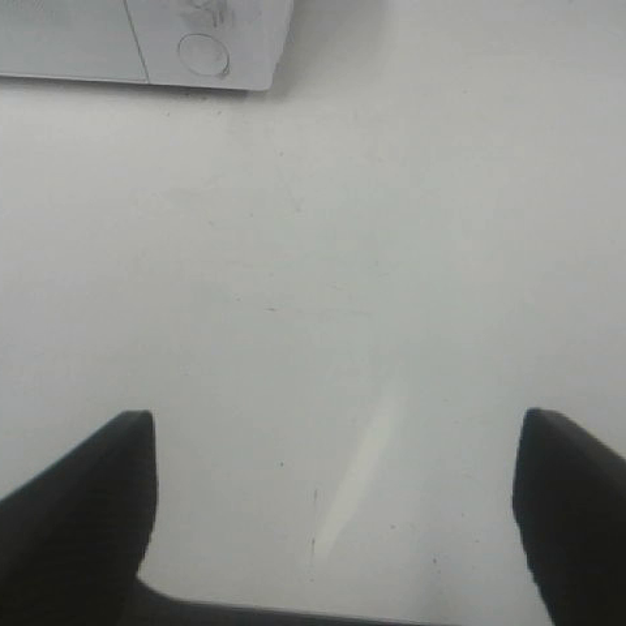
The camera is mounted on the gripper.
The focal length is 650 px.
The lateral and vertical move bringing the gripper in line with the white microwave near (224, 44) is 7 cm left and 7 cm up.
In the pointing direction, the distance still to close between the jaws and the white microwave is 39 cm.
